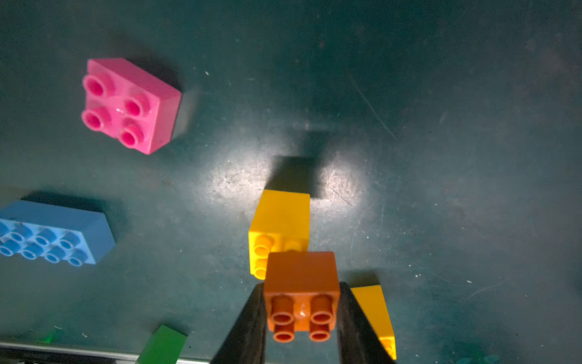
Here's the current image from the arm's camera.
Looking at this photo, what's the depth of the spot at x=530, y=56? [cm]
approx. 9.4 centimeters

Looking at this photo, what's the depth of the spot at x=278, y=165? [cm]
approx. 13.3 centimeters

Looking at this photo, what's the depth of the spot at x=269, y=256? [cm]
approx. 9.4 centimeters

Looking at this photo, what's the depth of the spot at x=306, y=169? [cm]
approx. 13.3 centimeters

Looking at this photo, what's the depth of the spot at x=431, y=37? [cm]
approx. 9.4 centimeters

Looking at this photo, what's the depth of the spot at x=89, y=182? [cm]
approx. 15.2 centimeters

